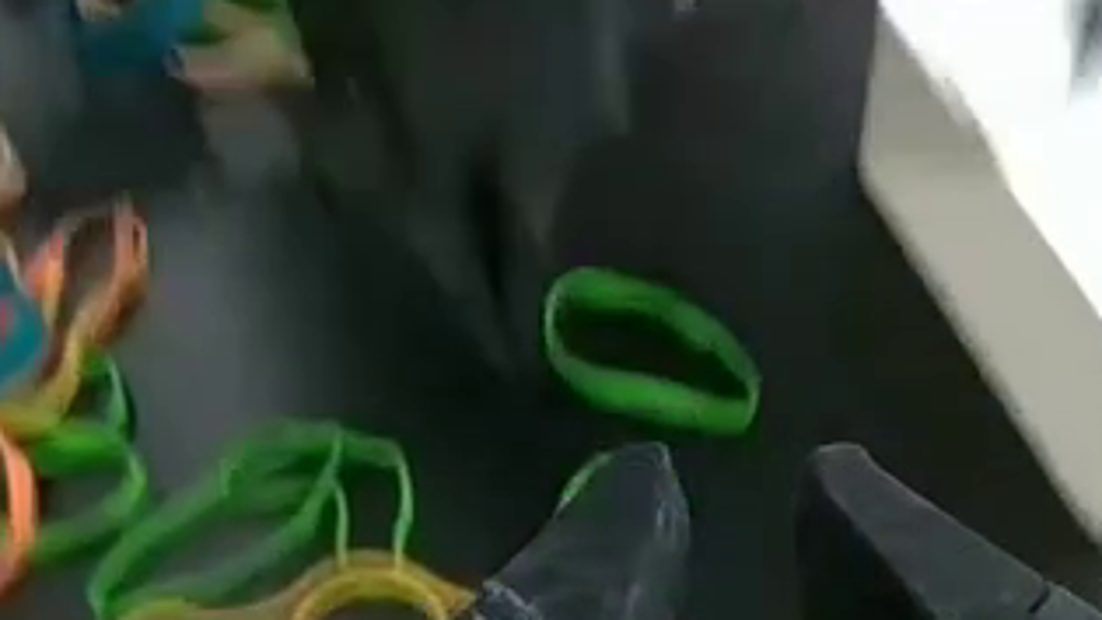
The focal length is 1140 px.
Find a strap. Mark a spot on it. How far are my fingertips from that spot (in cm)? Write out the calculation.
Where the fingertips would meet: pixel (755, 500), depth: about 10.9 cm
Strap: pixel (592, 292), depth: about 37.1 cm
Ahead = object depth - fingertip depth = 37.1 - 10.9 = 26.2 cm
Right of the fingertips: about -2.7 cm
Down from the fingertips: about -2.3 cm
Total distance = sqrt(ahead^2 + right^2 + down^2) = sqrt(26.2^2 + (-2.7)^2 + (-2.3)^2) = 26.4 cm
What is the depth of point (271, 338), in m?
0.36
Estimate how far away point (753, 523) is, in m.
0.34
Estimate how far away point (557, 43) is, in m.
0.24
